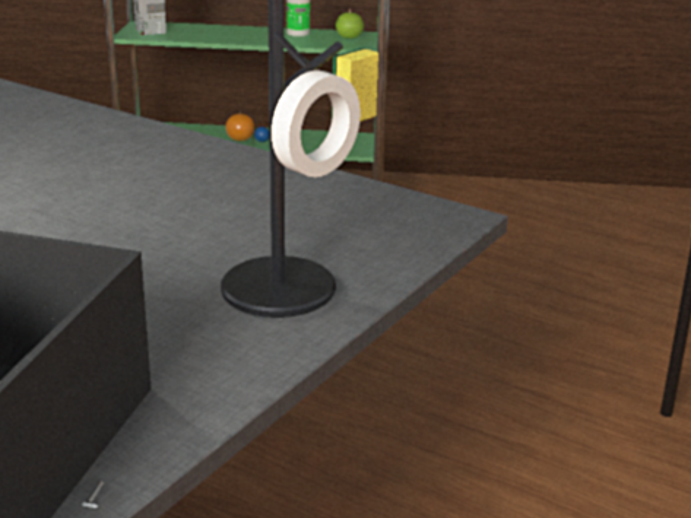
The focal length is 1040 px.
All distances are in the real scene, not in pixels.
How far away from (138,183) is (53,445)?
77.0cm

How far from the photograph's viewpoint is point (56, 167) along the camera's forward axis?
1706 mm

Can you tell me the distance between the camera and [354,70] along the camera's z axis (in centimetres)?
128.0

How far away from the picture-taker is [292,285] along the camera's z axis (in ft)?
4.381

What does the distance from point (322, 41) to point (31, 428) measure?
1988mm

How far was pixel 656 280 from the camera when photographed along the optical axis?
286.0 cm

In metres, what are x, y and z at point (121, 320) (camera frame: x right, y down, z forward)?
(-0.225, 0.062, 1.047)

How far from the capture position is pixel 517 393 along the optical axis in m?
2.365

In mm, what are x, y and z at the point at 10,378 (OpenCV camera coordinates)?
(-275, 99, 859)

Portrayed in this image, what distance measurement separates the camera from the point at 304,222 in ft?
5.040

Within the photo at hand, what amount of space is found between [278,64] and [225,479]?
3.637 ft

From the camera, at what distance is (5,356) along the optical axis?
1.172 meters

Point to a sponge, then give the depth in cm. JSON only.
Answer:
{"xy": [360, 76], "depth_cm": 129.2}

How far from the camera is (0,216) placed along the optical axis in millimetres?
1533
